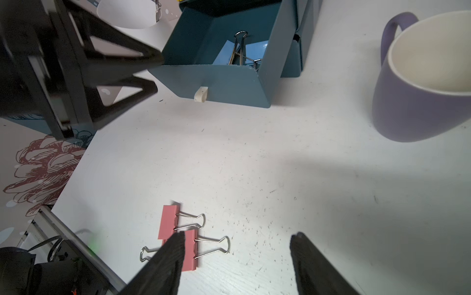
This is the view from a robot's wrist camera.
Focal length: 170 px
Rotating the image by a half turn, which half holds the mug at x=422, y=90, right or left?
left
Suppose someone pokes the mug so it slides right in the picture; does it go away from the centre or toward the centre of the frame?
away from the centre
